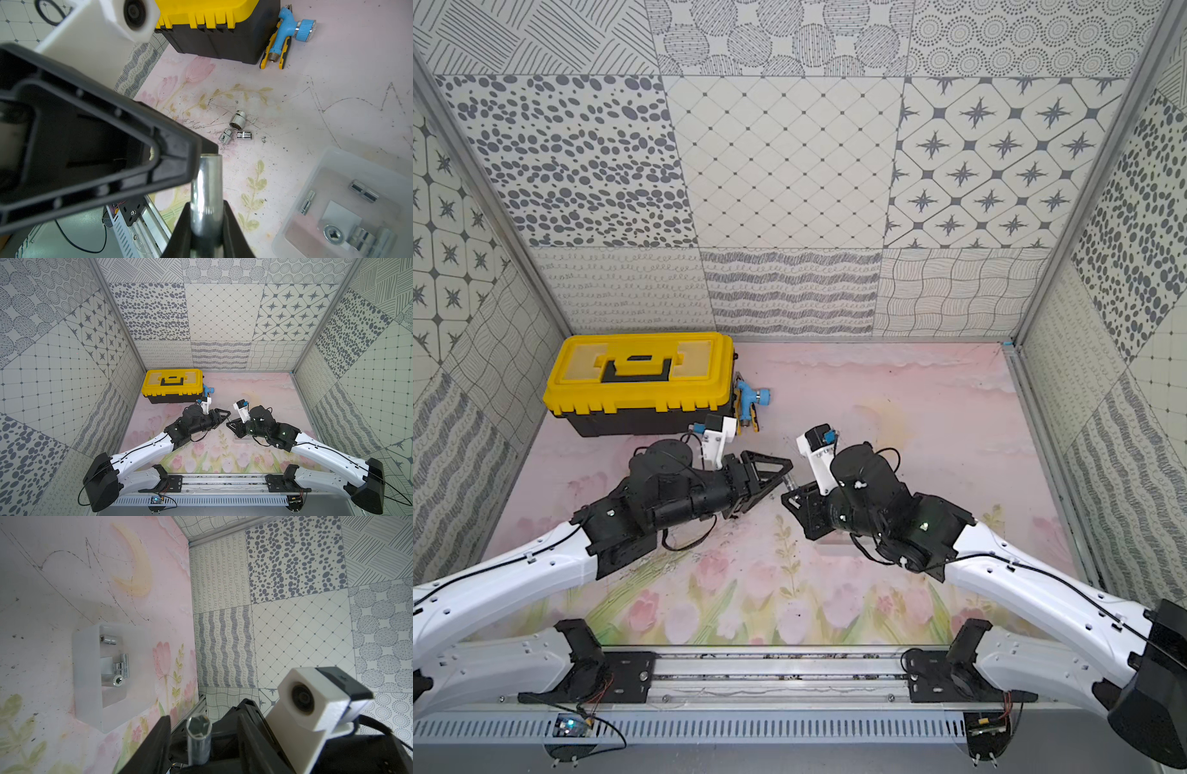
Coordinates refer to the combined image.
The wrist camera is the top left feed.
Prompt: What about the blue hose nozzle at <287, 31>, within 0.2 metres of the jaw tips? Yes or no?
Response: No.

